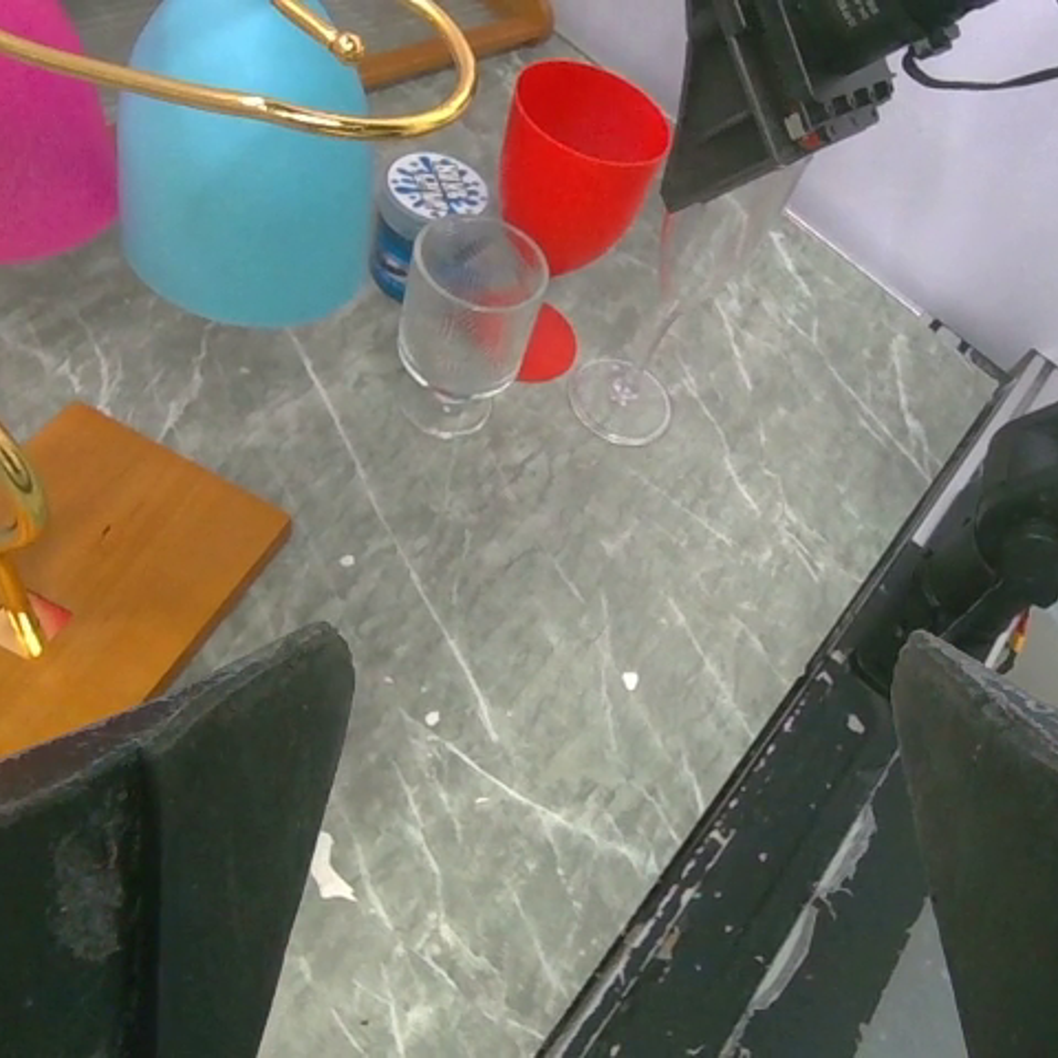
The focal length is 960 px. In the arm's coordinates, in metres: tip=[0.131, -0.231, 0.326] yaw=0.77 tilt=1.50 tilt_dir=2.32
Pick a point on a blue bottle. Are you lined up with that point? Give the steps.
Blue bottle: at (243, 188)
Where the gripper would land, going straight down: (378, 980)
Offset right in the picture ≈ -0.100 m
Offset up in the picture ≈ 0.180 m
Picture right, in the arm's axes = (cos(yaw), sin(yaw)) = (cos(0.77), sin(0.77)) = (0.718, 0.696)
Picture up, in the arm's axes = (-sin(yaw), cos(yaw)) = (-0.696, 0.718)
Move = offset right × picture right + offset up × picture up = -0.100 × (0.718, 0.696) + 0.180 × (-0.696, 0.718) = (-0.197, 0.060) m
Goal = tip + move = (0.131, -0.231) + (-0.197, 0.060) = (-0.066, -0.171) m
Length of the move = √((-0.197)² + 0.060²) = 0.206 m
Lined up (within 0.02 m)? 0.206 ≥ 0.02, so no
